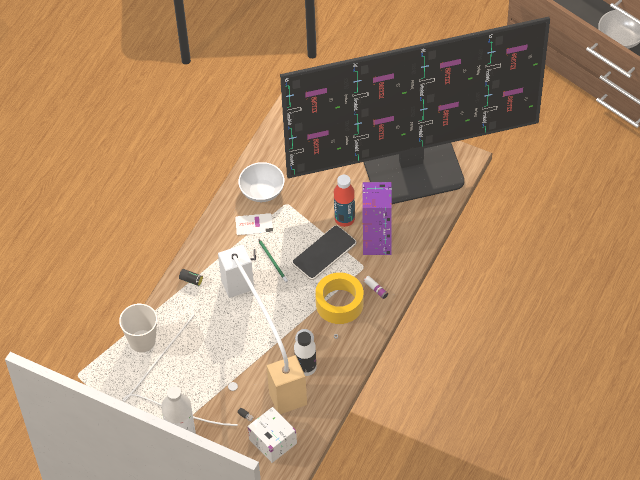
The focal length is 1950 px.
Depth of the card at (254, 224) from the viewer, in feet? Just the number. 15.2
What is the distance between the camera and the spot at pixel (145, 321), in feet? Just the number. 14.6
Camera-to-monitor at (414, 106) range, in feet? Just the number. 14.7
how far the monitor at (414, 106) from the spot at pixel (165, 452)
[feet] Just the number. 3.5
I want to know how far the spot at pixel (349, 288) is from the camera. [feet] Just the number. 14.8
When you look at this picture and think about how far things are from the camera, which would you say is nearer, the spot at pixel (399, 43) or the spot at pixel (499, 100)? spot at pixel (499, 100)
What's the distance from my viewpoint to the spot at pixel (246, 226), in feet? Just the number. 15.2
